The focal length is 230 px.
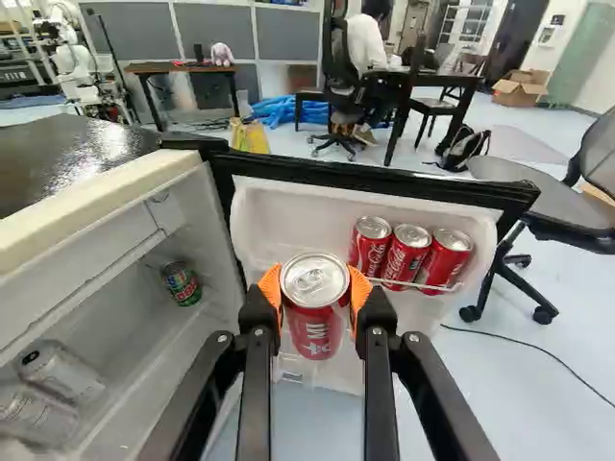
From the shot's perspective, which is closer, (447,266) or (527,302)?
(447,266)

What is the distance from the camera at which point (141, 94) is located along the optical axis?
2609 millimetres

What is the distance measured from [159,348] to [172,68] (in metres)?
2.85

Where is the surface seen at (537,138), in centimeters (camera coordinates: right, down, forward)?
(330.2, -149.9, 334.7)

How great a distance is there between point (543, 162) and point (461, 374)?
3.11m

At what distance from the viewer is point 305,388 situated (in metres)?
0.81

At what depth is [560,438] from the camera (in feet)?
2.40

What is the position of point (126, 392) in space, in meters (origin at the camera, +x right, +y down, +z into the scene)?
(-0.360, 0.290, 0.423)

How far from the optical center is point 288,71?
10.211 ft

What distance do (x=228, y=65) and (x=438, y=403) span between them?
3.21 m

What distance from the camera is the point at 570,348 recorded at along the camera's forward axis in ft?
3.20

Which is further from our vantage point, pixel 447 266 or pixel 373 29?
pixel 373 29

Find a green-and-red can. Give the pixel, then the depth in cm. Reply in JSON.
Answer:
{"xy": [180, 284], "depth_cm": 52.5}

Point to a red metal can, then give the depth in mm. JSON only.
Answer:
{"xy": [315, 332], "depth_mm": 189}

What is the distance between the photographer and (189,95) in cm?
284.4

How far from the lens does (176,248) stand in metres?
0.54

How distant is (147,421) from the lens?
46.9 centimetres

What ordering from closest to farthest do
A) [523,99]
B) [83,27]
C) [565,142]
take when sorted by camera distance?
[83,27]
[565,142]
[523,99]

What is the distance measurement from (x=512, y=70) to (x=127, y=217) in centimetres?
730.0
